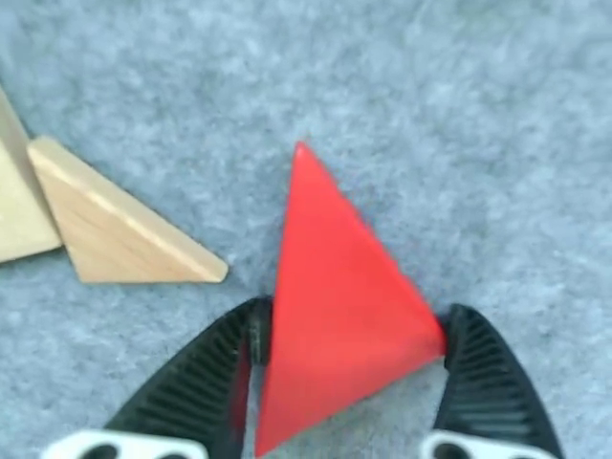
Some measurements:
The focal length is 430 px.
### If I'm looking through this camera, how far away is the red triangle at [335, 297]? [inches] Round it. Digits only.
4

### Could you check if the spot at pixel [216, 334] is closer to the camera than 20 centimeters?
yes

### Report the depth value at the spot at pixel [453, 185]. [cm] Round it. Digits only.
10

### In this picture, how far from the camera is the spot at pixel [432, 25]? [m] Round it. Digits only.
0.08

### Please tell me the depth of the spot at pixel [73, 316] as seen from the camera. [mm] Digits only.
120

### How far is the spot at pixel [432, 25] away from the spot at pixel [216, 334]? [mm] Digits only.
81

